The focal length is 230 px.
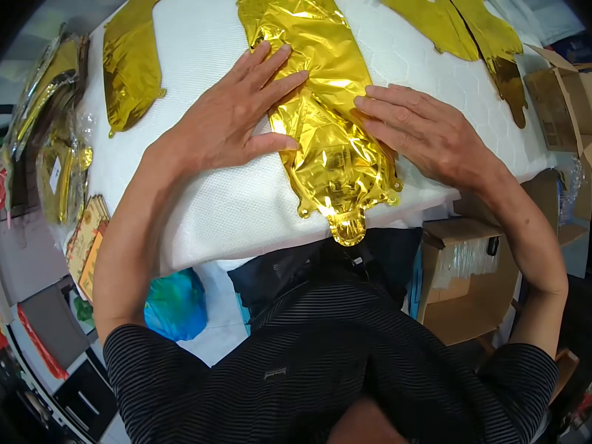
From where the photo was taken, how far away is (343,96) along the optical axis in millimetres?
234

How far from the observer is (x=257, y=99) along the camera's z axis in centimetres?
20.9

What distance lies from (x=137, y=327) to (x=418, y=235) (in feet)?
1.786

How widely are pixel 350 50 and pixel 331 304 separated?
0.366m

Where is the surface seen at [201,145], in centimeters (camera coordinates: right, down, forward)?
(-9.1, -7.5, 20.0)

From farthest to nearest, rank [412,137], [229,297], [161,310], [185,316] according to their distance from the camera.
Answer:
[229,297] > [185,316] > [161,310] > [412,137]

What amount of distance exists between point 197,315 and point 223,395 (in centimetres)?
84.4

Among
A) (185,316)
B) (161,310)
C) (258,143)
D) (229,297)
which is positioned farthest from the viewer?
(229,297)

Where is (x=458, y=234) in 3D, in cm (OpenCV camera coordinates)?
(50.4, 3.2, 58.0)

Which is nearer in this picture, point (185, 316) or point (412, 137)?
point (412, 137)

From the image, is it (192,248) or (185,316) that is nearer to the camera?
(192,248)

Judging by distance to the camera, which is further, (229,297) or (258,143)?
(229,297)

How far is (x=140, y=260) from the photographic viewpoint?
20.6cm

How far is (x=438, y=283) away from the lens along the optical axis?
0.764 metres

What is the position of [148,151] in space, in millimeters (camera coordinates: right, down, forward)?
(-154, -76, 195)

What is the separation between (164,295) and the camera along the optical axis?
736 mm

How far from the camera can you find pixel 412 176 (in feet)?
0.815

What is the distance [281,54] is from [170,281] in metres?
0.862

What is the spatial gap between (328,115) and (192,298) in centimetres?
91.2

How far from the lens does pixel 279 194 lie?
260 millimetres

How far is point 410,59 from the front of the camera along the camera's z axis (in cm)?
22.0

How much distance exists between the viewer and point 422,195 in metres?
0.254

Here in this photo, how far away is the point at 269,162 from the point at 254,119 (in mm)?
56
